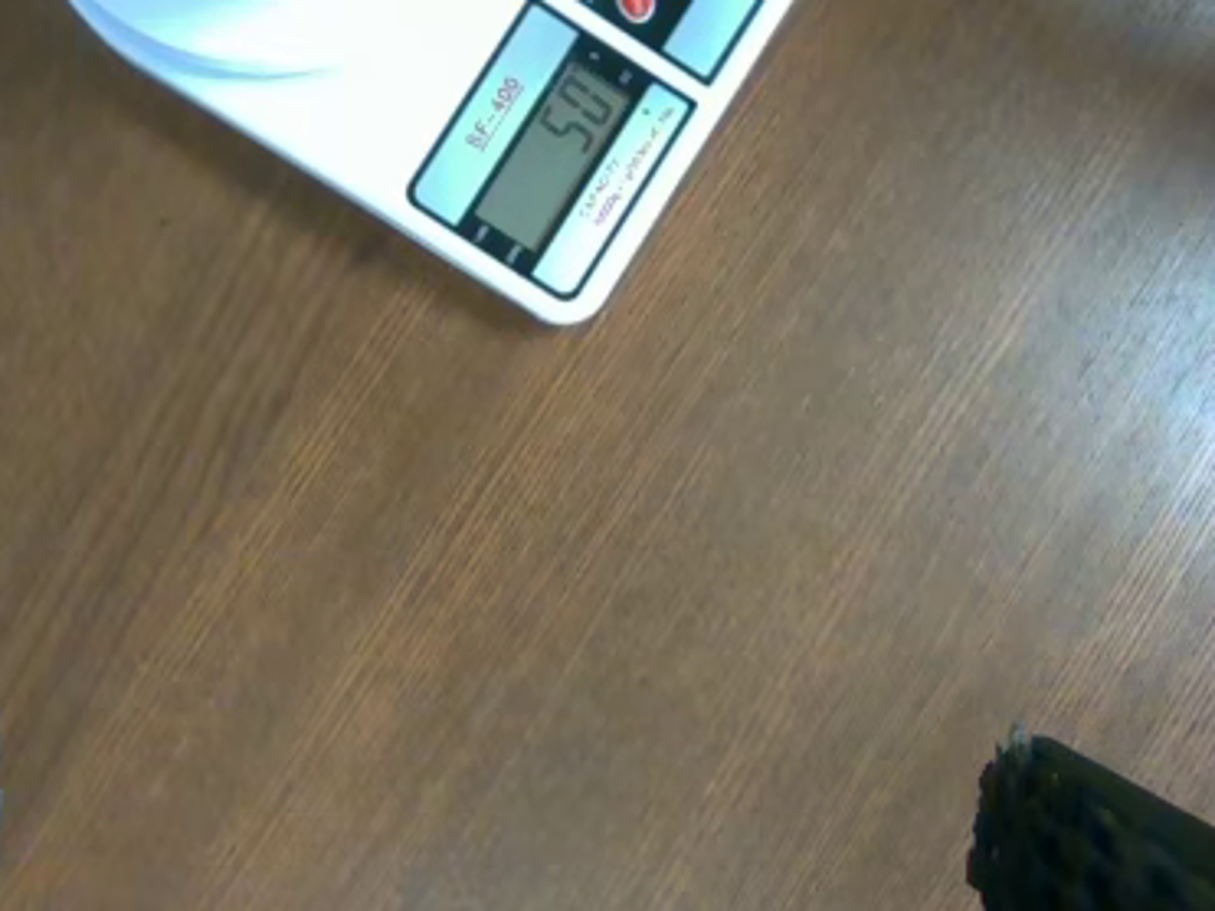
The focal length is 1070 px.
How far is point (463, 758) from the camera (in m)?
0.301
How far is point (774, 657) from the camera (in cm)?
30.1
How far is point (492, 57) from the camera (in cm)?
29.4
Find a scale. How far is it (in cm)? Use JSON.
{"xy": [496, 83], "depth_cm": 29.4}
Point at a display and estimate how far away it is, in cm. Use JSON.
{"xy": [571, 129], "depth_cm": 29.5}
